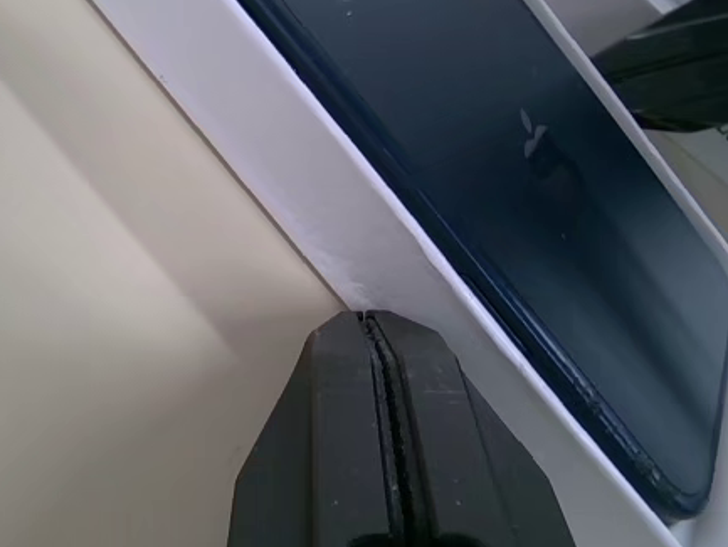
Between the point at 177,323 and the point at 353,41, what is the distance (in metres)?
0.050

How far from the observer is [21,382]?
76 millimetres

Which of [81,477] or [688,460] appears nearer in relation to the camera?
[81,477]

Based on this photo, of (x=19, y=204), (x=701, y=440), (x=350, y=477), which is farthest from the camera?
(x=701, y=440)

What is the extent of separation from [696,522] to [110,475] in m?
0.091

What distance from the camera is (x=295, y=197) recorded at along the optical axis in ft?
0.312

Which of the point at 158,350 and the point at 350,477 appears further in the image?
the point at 158,350

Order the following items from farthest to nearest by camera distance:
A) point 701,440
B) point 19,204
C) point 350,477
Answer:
point 701,440, point 19,204, point 350,477

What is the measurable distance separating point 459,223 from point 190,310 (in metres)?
0.041

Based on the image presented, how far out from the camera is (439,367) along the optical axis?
0.075m

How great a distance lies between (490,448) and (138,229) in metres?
0.059

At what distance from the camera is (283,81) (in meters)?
0.089

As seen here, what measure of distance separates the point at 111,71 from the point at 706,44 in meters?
0.131

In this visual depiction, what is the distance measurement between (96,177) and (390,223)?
0.044 metres

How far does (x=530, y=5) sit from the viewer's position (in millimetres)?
154

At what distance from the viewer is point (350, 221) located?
0.305 ft

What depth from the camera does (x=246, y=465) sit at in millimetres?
65

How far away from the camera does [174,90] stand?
0.097 meters

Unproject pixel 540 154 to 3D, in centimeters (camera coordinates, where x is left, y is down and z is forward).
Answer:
(-3.2, -2.2, 12.6)

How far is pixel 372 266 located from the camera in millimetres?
94

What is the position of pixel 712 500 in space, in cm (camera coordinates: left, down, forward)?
(-5.7, 3.8, 11.4)

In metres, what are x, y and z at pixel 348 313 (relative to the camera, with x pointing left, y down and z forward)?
(0.002, 0.005, 0.088)

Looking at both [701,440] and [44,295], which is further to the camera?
[701,440]
